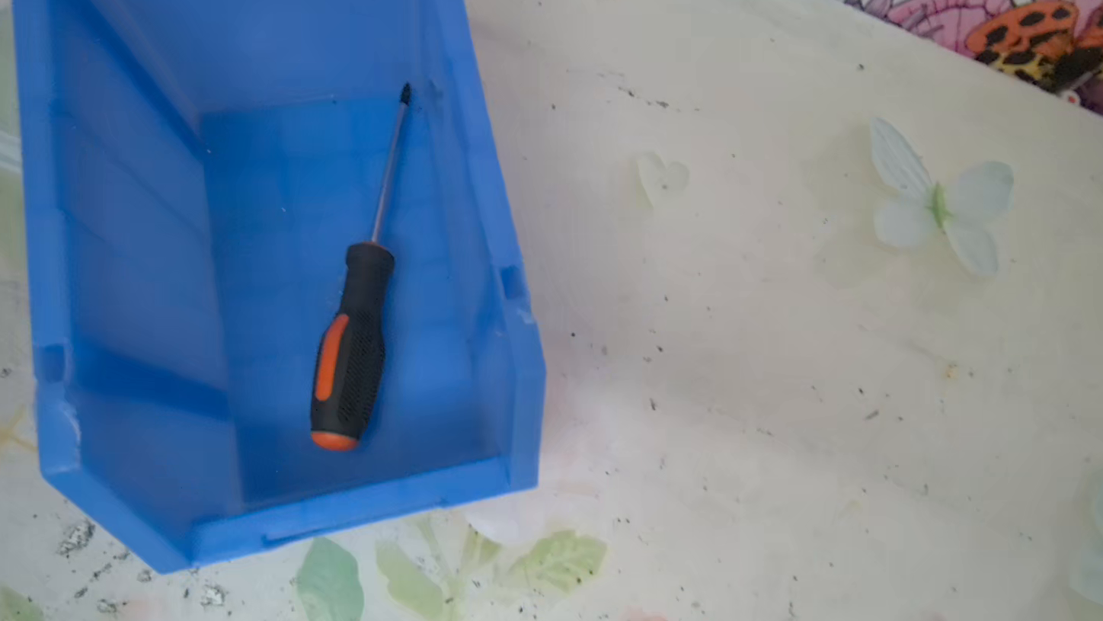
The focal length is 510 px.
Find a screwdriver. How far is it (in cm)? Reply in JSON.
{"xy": [350, 353], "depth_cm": 23.9}
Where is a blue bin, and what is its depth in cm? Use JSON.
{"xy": [228, 27], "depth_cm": 24.1}
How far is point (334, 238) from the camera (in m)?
0.279
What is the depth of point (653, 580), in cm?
26.8
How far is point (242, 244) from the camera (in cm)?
27.3
